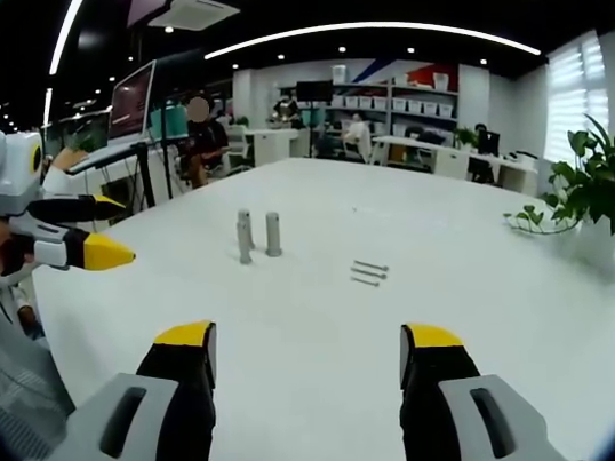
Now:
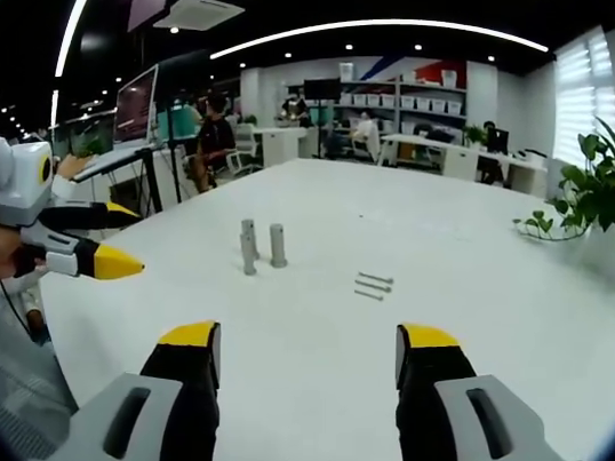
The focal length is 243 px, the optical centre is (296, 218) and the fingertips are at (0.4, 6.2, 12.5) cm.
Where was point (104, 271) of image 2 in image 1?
[94, 261]
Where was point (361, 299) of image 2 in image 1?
[357, 286]
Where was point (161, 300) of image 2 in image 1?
[155, 290]
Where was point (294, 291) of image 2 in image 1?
[289, 280]
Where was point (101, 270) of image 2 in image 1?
[91, 260]
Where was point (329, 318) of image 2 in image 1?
[326, 305]
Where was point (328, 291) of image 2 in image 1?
[323, 282]
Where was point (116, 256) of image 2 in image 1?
[105, 244]
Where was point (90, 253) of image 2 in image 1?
[80, 241]
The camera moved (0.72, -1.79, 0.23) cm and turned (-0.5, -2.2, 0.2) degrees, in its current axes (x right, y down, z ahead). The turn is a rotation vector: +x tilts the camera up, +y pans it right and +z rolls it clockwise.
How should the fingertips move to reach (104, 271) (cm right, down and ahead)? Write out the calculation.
Match in image 1: (94, 261)
Lens distortion: too large to triangulate
Estimated depth: about 14.8 cm
Right of the camera: about -15.6 cm
Down from the camera: about 4.3 cm
Offset = (right, down, depth) - fingertips = (-15.6, 4.3, 14.8) - (0.4, 6.2, 12.5) = (-16.0, -1.9, 2.3) cm
Would closing now pinch that exact spot? no
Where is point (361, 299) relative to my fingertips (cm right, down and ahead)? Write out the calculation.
Match in image 1: (357, 286)
Lens distortion: too large to triangulate
Estimated depth: about 29.1 cm
Right of the camera: about 8.3 cm
Down from the camera: about 10.4 cm
Offset = (right, down, depth) - fingertips = (8.3, 10.4, 29.1) - (0.4, 6.2, 12.5) = (7.9, 4.2, 16.6) cm
Would closing now pinch that exact spot? no
